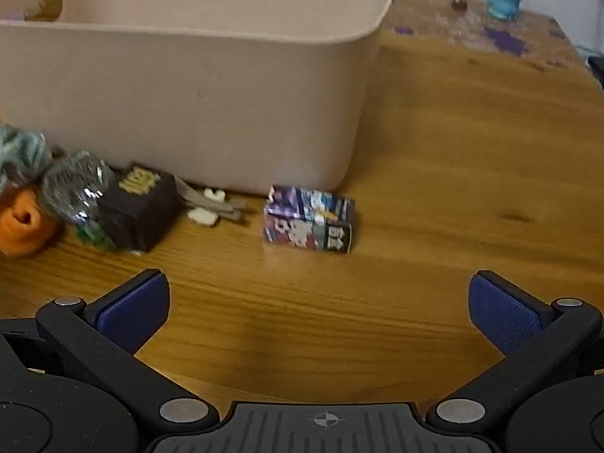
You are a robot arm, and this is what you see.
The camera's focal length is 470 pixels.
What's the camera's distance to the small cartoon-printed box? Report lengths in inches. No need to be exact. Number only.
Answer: 10
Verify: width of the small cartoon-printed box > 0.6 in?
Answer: yes
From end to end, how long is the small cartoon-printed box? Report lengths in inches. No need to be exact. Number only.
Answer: 2
